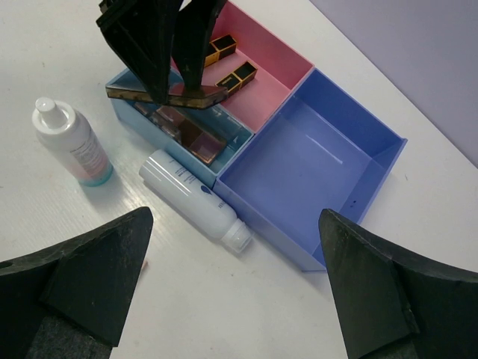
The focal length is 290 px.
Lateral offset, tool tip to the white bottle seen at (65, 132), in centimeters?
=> left: 14.9 centimetres
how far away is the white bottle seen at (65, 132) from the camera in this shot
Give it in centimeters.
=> 24.8 centimetres
